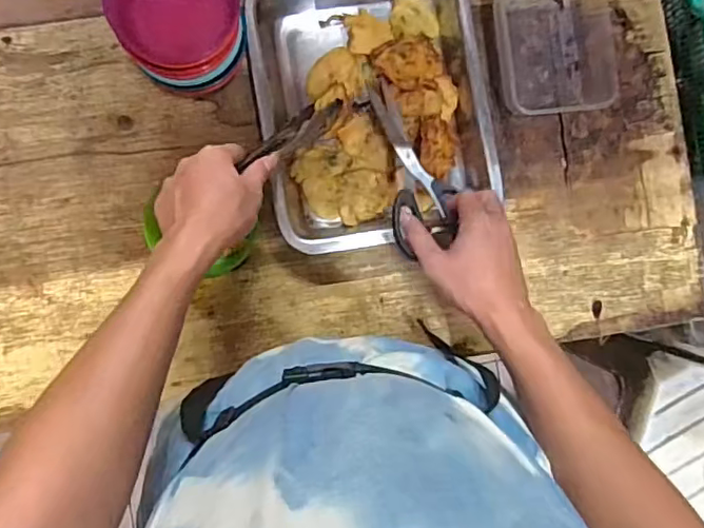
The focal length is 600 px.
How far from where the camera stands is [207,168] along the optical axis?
498mm

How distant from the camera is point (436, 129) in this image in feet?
2.114

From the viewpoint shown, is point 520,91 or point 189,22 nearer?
point 189,22

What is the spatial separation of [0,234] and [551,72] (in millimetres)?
647

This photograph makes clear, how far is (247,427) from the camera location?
15.38 inches

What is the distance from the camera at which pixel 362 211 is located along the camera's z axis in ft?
2.171

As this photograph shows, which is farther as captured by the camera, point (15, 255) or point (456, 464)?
point (15, 255)

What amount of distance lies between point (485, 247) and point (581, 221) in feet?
0.749

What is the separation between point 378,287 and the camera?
0.685 m

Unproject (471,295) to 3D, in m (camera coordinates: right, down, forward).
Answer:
(0.102, 0.026, 0.532)

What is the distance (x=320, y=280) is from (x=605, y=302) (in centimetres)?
32.3

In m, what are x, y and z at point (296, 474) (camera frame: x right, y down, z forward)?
(-0.029, 0.106, 0.311)

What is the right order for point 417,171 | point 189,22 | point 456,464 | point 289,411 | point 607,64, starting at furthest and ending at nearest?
point 607,64 → point 417,171 → point 189,22 → point 289,411 → point 456,464

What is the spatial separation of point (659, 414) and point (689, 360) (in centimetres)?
10.1

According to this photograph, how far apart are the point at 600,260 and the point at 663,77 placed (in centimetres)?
22.5

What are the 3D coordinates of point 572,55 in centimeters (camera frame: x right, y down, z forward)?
(25.2, -24.1, 69.7)

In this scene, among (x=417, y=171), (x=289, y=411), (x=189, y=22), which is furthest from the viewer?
(x=417, y=171)

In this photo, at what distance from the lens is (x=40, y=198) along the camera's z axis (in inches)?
25.44

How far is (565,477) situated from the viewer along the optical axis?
467mm

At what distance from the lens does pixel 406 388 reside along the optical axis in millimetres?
403

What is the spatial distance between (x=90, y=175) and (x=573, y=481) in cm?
55.7

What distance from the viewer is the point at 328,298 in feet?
2.230
